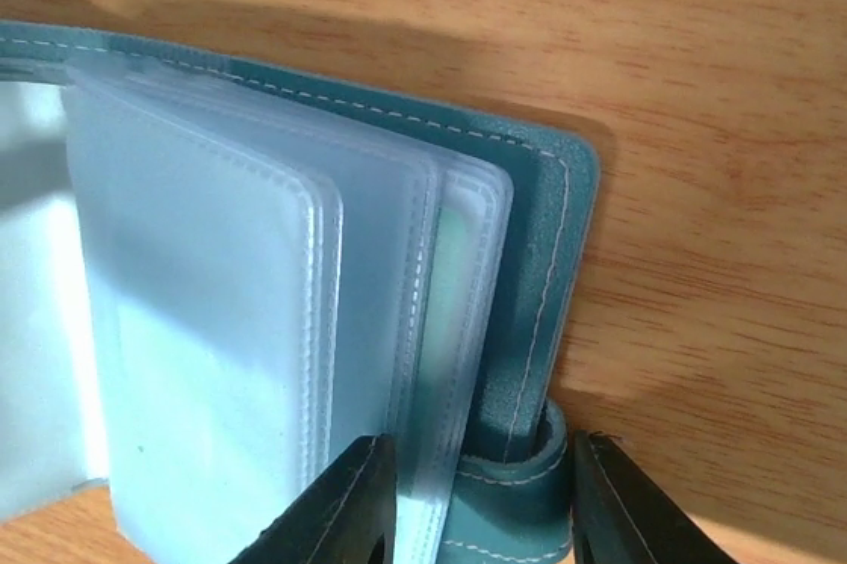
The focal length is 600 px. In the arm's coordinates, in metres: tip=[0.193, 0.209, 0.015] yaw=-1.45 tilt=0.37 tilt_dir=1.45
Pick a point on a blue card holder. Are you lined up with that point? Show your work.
Blue card holder: pixel (505, 523)
Going straight down, the gripper lands at: (483, 466)
Error right in the image ≈ 0.006 m
Error up in the image ≈ -0.004 m
Image right, in the arm's axes = (cos(yaw), sin(yaw)) = (cos(-1.45), sin(-1.45)) = (0.121, -0.993)
Image up, in the arm's axes = (-sin(yaw), cos(yaw)) = (0.993, 0.121)
Move = error right · image right + error up · image up = 0.006 · (0.121, -0.993) + (-0.004) · (0.993, 0.121) = (-0.003, -0.006) m
New position = tip + move = (0.193, 0.209) + (-0.003, -0.006) = (0.190, 0.203) m
Length of the move = √((-0.003)² + (-0.006)²) = 0.007 m
Lined up (within 0.02 m)? 0.007 < 0.02, so yes
